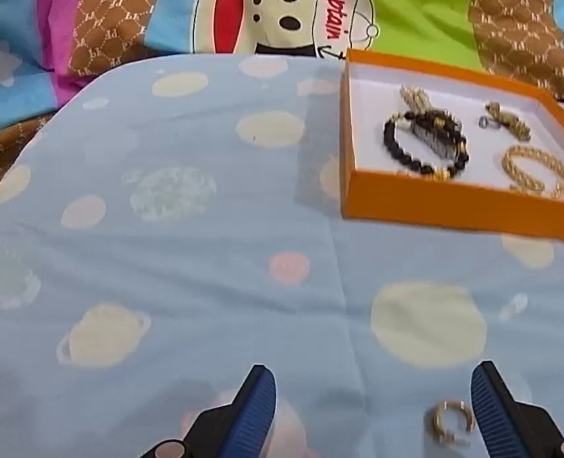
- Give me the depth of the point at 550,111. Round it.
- 32 cm
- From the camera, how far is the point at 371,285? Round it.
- 19 cm
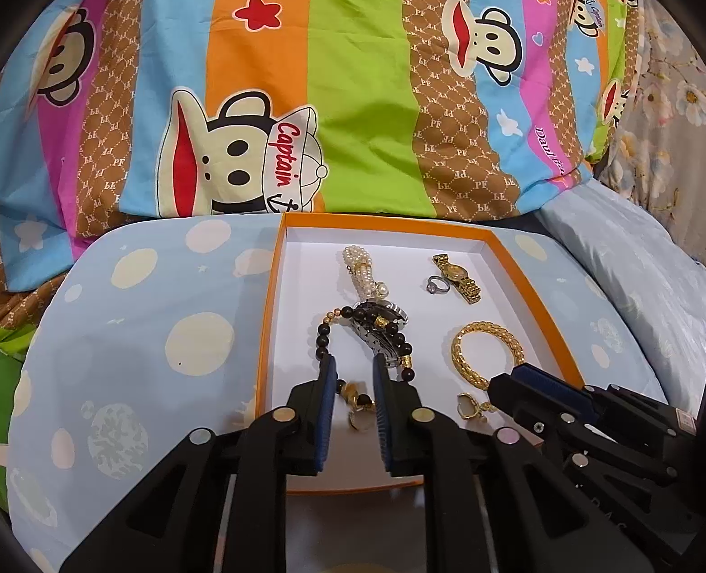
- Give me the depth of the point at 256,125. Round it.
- 28 cm
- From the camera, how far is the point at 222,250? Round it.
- 23 cm
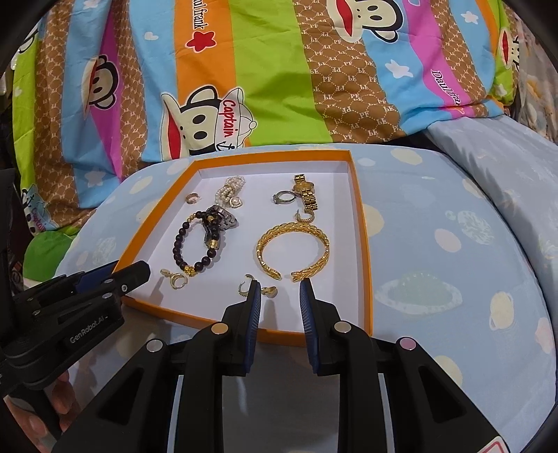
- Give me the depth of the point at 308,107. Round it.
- 36 cm
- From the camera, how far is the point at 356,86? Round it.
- 33 cm
